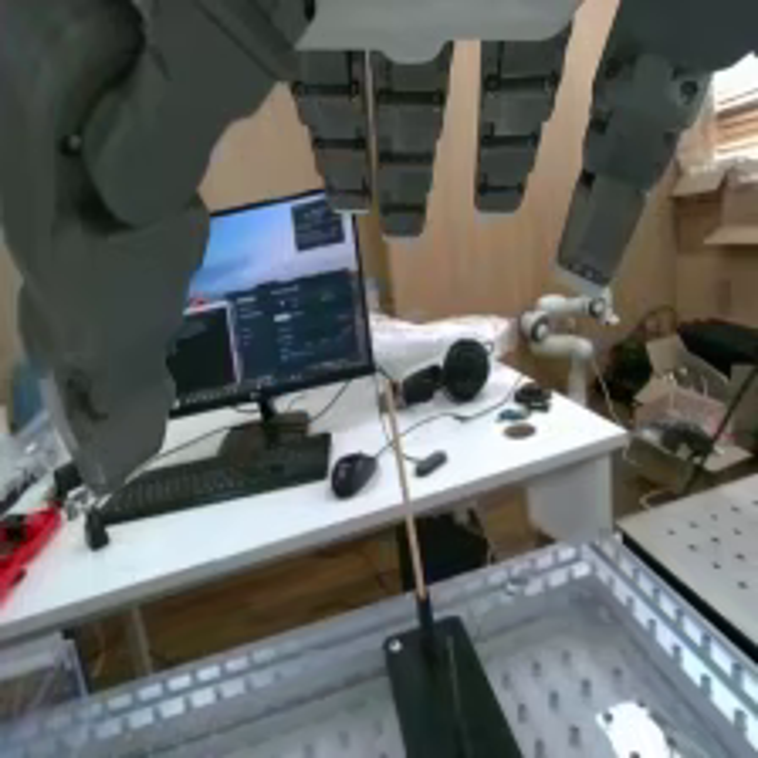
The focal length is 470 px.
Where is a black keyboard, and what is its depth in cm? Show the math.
Pixel: (302, 461)
Endpoints: (106, 503), (328, 455)
Apparent size = sqrt((328 - 106)^2 + (503 - 455)^2) = 227 px
Physical size: about 43.0 cm
Depth = focal length * physical size / apparent size = 470 * 43.0 / 227 = 89.0 cm
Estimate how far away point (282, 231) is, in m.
1.019
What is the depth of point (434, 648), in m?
0.365
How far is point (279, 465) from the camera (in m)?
0.894
